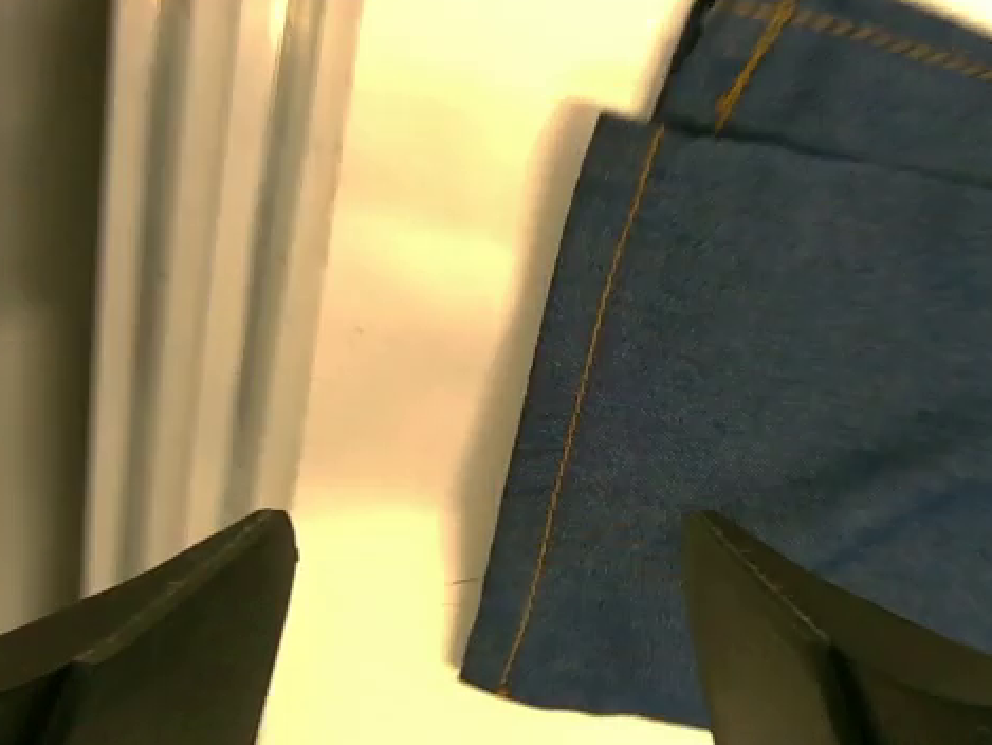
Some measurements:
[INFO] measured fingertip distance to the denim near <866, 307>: 116 mm.
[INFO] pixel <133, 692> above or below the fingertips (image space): Below.
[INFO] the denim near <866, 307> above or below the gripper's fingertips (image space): Above.
